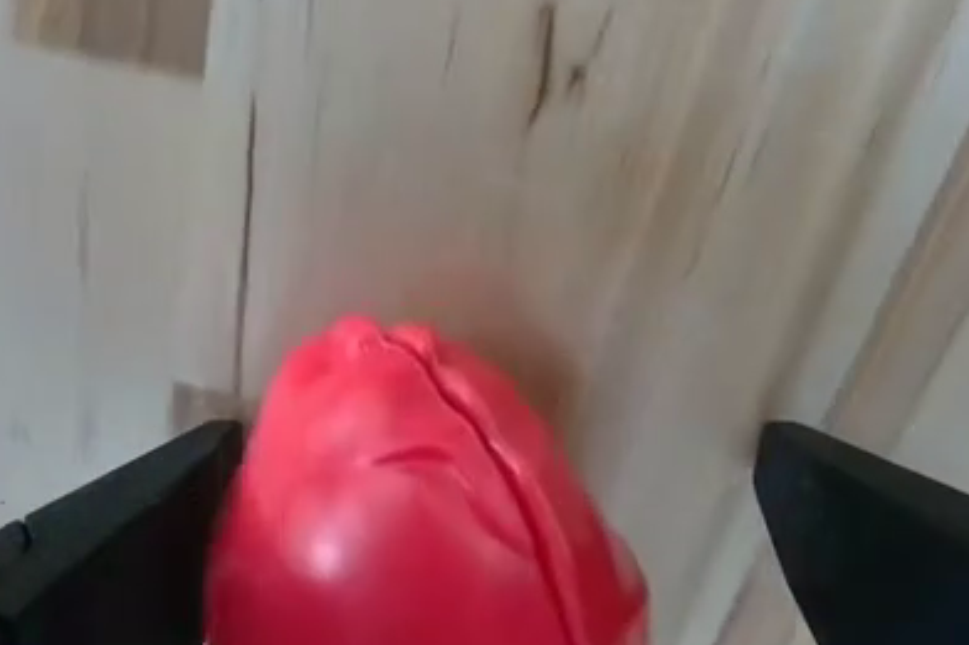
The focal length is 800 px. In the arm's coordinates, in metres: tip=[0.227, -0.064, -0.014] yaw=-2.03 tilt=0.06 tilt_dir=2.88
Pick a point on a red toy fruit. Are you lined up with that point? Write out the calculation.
Red toy fruit: pixel (421, 544)
Where the gripper would land: (520, 464)
Error right in the picture ≈ -0.012 m
Error up in the picture ≈ 0.011 m (measured in the arm's xy plane; from this camera angle, the point appears below the landing spot)
Picture right, in the arm's axes = (cos(yaw), sin(yaw)) = (cos(-2.03), sin(-2.03)) = (-0.443, -0.896)
Picture up, in the arm's axes = (-sin(yaw), cos(yaw)) = (0.896, -0.443)
Move = error right · picture right + error up · picture up = -0.012 · (-0.443, -0.896) + 0.011 · (0.896, -0.443) = (0.015, 0.006) m
New position = tip + move = (0.227, -0.064) + (0.015, 0.006) = (0.242, -0.058) m
Length of the move = √(0.015² + 0.006²) = 0.016 m
Lined up (within 0.02 m)? 0.016 < 0.02, so yes
